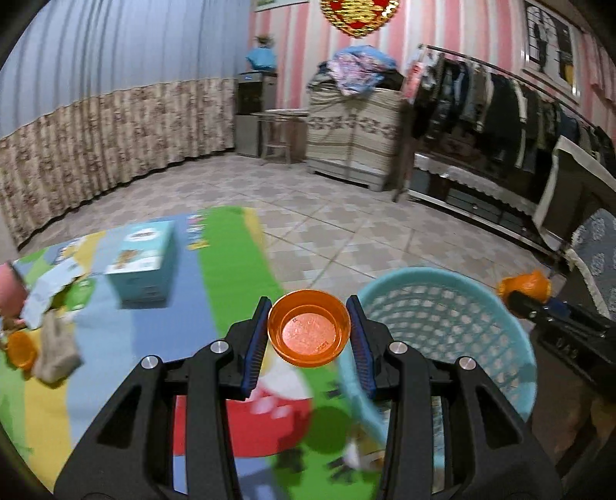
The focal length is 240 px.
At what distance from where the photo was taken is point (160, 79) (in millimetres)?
1564

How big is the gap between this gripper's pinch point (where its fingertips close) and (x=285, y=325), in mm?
29

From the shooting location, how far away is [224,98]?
2.287 m

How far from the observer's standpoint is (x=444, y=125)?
1.301 meters

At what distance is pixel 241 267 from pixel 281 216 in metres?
1.144

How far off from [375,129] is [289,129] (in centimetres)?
101.0

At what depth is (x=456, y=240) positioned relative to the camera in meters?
1.366

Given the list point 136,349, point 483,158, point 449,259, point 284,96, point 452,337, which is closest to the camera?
point 136,349

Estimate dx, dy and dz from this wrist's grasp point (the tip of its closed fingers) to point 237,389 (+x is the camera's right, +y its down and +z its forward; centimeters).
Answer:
(-2.1, 0.8, -7.2)

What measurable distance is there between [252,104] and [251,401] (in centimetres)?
278.9

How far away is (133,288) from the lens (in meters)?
0.208

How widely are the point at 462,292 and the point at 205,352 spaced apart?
1.052 feet

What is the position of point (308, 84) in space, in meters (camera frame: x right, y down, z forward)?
(0.008, -1.385, 1.719)

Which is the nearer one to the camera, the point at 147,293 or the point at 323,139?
the point at 147,293

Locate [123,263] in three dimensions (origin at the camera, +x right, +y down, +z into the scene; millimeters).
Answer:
(-204, 21, 204)

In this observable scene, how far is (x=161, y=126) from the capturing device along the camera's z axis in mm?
1861

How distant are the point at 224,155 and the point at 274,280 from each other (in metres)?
2.731

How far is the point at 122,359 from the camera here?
0.156m

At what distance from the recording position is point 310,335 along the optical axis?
100 millimetres

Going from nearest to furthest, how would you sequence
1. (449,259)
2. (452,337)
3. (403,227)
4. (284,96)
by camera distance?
(452,337), (449,259), (403,227), (284,96)

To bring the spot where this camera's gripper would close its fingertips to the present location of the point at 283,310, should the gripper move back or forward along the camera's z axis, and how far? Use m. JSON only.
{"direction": "back", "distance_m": 0.023}

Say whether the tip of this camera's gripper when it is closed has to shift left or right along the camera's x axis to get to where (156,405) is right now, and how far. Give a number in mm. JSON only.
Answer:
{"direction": "left", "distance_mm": 41}

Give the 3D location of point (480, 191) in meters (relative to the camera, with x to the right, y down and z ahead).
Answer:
(1.352, -0.416, 1.471)

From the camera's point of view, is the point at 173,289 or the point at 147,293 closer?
the point at 147,293

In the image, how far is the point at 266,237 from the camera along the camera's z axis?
48.23 inches

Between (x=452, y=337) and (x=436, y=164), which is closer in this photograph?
(x=452, y=337)

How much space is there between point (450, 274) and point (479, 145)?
6.497 ft
